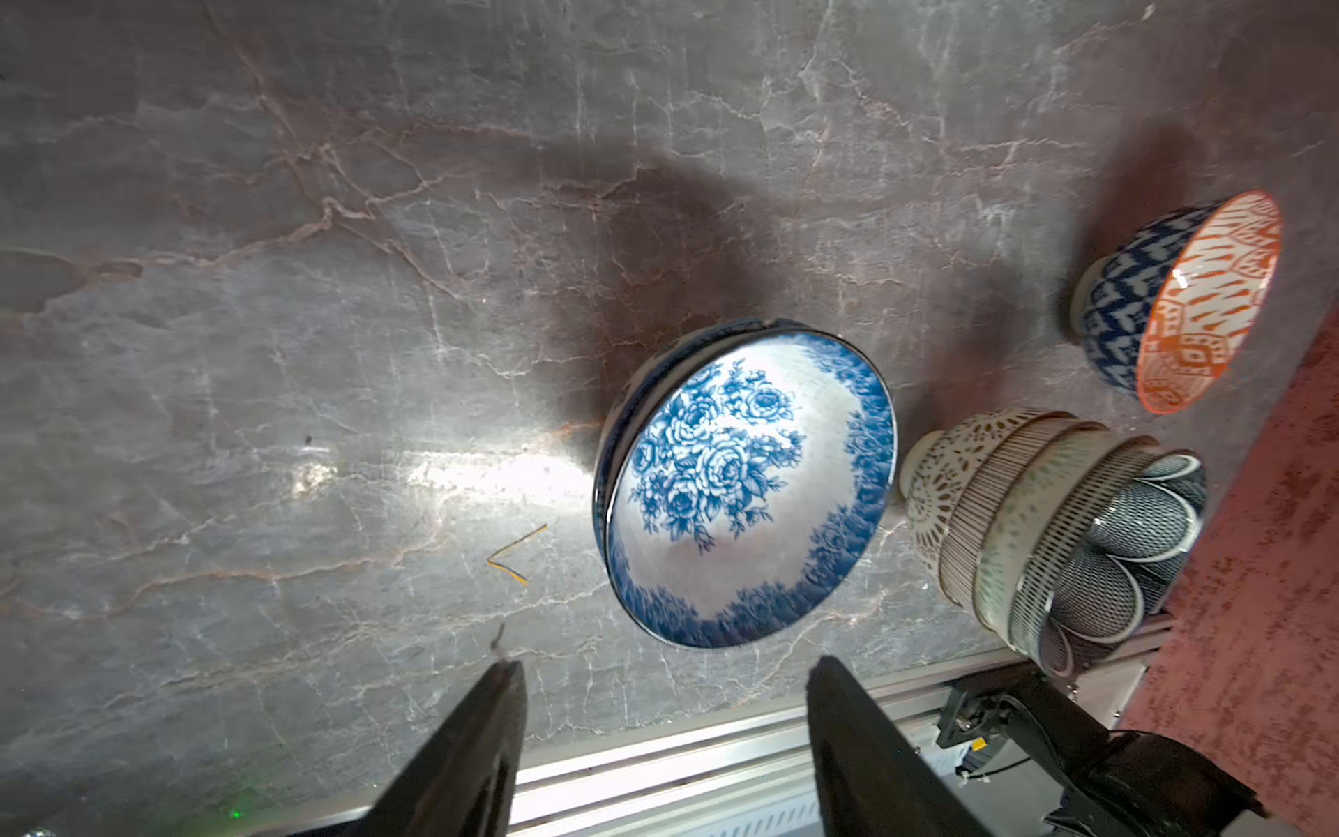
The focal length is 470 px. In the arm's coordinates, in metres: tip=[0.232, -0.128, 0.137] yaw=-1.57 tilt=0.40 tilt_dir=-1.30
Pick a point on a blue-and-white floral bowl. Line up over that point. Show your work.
Blue-and-white floral bowl: pixel (747, 485)
Where the gripper would land: (592, 520)
Error right in the image ≈ 0.082 m
Error up in the image ≈ -0.025 m, after correcting for the viewing angle (in raw pixels, the point is above the landing spot)
Image right, in the arm's axes = (cos(yaw), sin(yaw)) = (cos(-1.57), sin(-1.57)) = (0.001, -1.000)
Image up, in the arm's axes = (-sin(yaw), cos(yaw)) = (1.000, 0.001)
Move = error right × image right + error up × image up = 0.082 × (0.001, -1.000) + (-0.025) × (1.000, 0.001) = (-0.025, -0.082) m
Goal = tip + move = (0.232, -0.128) + (-0.025, -0.082) = (0.207, -0.210) m
Length of the move = √((-0.025)² + (-0.082)²) = 0.086 m
Lined up already (within 0.02 m)? 0.086 ≥ 0.02, so no
